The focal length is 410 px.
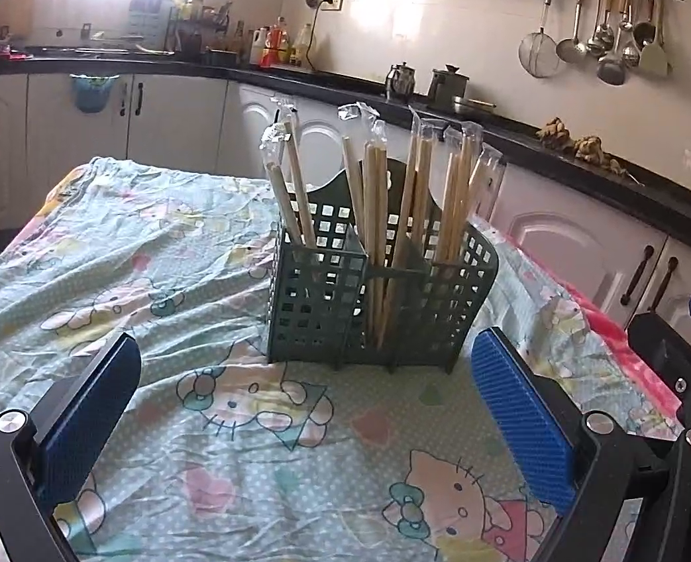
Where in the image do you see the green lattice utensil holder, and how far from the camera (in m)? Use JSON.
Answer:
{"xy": [371, 295], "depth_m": 0.315}

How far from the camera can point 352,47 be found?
169.2 centimetres

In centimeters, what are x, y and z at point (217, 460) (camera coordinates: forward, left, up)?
(22.8, 7.5, -11.4)

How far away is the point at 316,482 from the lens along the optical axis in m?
0.23

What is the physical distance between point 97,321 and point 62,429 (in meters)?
0.28

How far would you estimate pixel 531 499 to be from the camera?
24.3cm

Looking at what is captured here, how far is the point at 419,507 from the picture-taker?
23.2cm

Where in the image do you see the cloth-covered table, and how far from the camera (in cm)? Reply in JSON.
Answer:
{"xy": [169, 282], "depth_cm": 38.0}

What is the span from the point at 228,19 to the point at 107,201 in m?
1.78

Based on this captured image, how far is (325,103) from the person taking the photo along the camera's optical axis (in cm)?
115.1

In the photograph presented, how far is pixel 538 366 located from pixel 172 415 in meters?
0.35

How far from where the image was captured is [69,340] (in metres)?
0.27

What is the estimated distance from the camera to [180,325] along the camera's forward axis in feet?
1.07

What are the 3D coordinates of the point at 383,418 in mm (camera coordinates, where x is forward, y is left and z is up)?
(297, -30, -104)

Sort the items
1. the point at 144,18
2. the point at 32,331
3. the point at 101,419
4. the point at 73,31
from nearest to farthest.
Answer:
the point at 101,419 → the point at 32,331 → the point at 73,31 → the point at 144,18

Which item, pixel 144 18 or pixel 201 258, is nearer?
pixel 201 258

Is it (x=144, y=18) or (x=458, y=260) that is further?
(x=144, y=18)

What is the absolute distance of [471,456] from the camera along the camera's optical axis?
27.6 centimetres

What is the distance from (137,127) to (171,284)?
4.129 ft
